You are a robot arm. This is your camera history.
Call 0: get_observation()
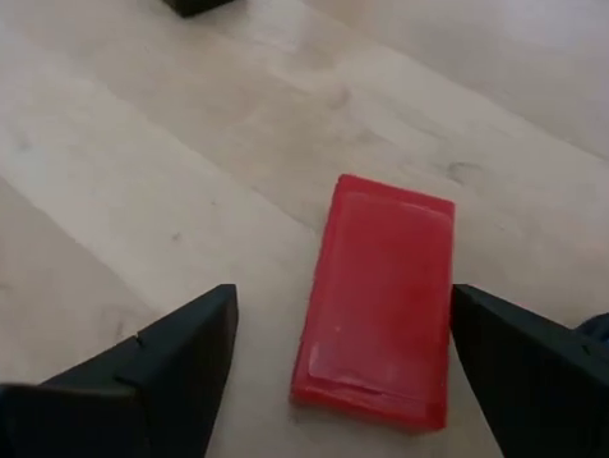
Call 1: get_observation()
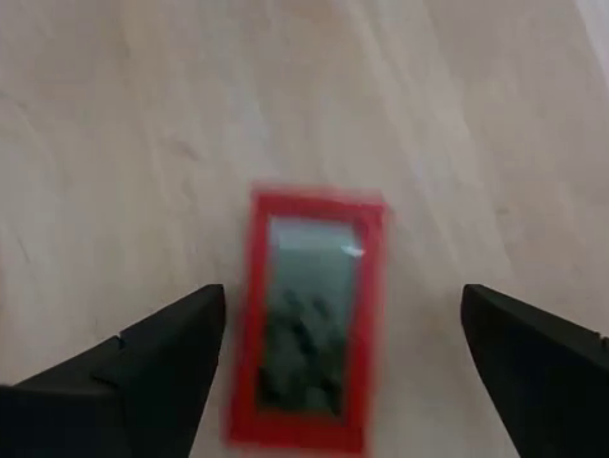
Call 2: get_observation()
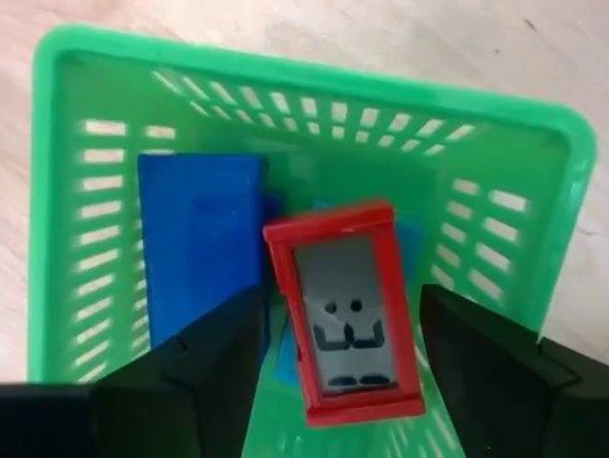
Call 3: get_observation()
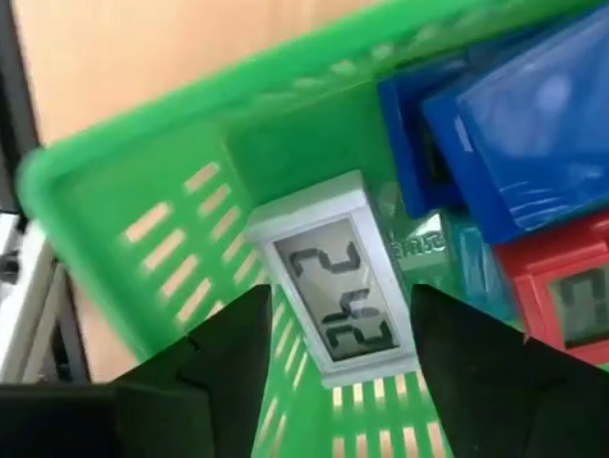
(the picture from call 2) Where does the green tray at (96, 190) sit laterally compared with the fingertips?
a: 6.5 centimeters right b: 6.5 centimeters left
b
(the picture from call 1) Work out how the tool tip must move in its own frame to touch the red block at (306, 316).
0.9 centimeters left, 0.5 centimeters down, 0.1 centimeters back
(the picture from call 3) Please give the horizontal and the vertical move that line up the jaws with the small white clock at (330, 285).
0.3 centimeters left, 0.2 centimeters up
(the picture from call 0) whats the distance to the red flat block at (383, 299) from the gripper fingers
1.2 centimeters
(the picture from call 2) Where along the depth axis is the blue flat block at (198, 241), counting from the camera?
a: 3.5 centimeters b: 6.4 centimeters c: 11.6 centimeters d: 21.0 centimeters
c
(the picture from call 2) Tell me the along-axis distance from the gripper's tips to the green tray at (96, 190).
1.0 centimeters
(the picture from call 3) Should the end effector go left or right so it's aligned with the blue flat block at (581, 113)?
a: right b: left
a
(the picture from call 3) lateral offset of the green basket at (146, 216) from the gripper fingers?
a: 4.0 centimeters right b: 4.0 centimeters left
b
